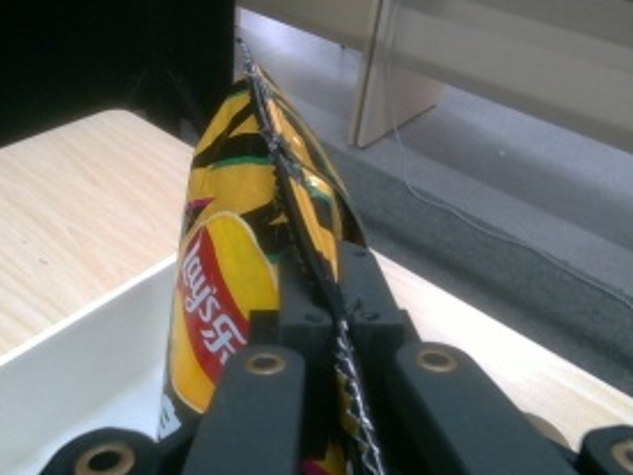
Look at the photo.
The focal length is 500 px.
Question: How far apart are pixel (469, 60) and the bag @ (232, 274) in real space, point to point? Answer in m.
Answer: 1.52 meters

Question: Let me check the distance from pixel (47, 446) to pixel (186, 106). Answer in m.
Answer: 1.30 meters

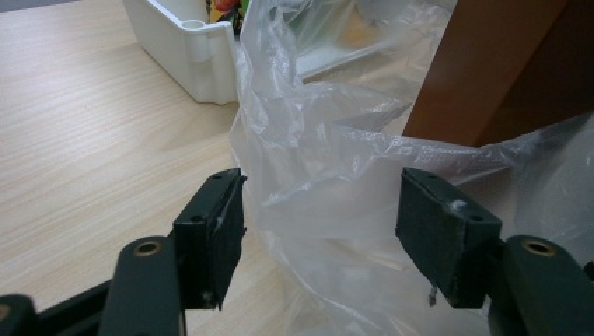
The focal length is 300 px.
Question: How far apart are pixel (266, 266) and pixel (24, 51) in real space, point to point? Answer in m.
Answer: 0.36 meters

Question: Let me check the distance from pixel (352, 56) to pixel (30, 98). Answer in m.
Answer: 0.30 meters

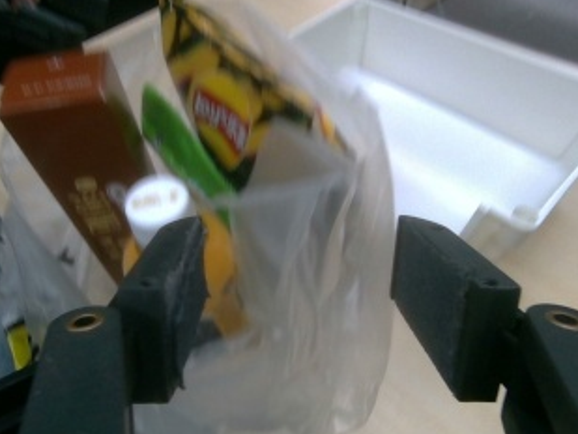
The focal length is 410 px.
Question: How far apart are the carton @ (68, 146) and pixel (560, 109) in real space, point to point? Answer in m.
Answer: 0.42 meters

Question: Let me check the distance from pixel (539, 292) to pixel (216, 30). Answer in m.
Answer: 0.31 meters

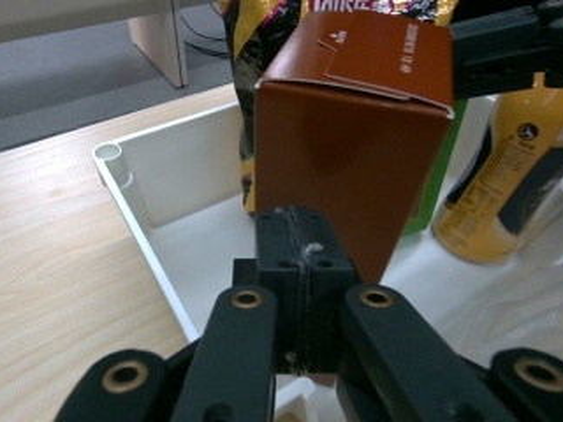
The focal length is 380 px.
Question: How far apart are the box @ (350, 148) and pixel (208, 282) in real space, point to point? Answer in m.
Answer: 0.19 meters

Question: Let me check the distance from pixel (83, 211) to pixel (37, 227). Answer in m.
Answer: 0.04 meters

